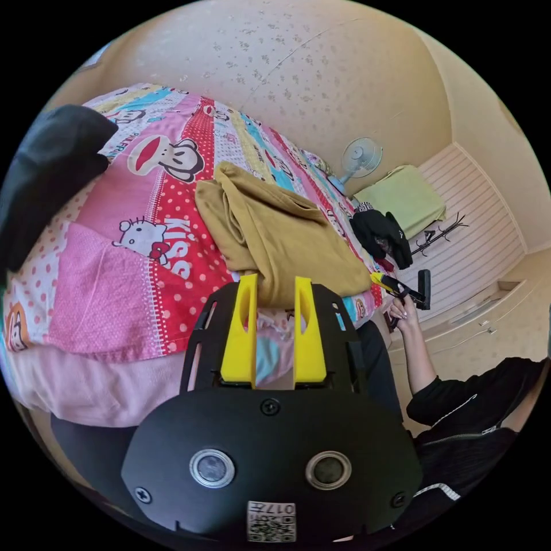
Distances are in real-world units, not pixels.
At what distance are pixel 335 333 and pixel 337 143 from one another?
215.5 cm

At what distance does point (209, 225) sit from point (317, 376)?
259 mm

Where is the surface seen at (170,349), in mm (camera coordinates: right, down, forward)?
(-112, 70, 140)

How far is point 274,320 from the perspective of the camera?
0.252m

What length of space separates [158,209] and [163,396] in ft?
0.877

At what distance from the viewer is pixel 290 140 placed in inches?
50.58

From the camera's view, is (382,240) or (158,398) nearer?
(158,398)

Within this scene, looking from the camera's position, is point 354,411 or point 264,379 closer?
point 354,411

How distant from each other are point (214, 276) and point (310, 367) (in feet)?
0.604

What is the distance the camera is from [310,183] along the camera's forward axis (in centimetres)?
83.9

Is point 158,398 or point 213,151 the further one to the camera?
point 213,151

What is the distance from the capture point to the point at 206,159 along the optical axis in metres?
0.342

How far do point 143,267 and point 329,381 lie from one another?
19.4 centimetres

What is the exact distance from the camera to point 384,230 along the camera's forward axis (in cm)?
85.1

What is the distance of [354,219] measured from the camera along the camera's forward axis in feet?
3.331

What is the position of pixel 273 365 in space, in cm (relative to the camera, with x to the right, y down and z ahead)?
(-0.6, 12.9, 23.3)

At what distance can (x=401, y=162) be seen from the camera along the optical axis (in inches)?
66.06

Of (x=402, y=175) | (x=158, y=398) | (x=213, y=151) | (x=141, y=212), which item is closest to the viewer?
(x=158, y=398)

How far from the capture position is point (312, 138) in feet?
4.254

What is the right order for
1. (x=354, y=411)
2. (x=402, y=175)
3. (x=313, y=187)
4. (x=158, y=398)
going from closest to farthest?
(x=354, y=411), (x=158, y=398), (x=313, y=187), (x=402, y=175)

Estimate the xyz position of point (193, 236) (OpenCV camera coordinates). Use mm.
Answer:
(-129, -70, 224)

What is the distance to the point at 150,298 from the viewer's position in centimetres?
14.5

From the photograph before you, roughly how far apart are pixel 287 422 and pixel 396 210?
110.37 inches
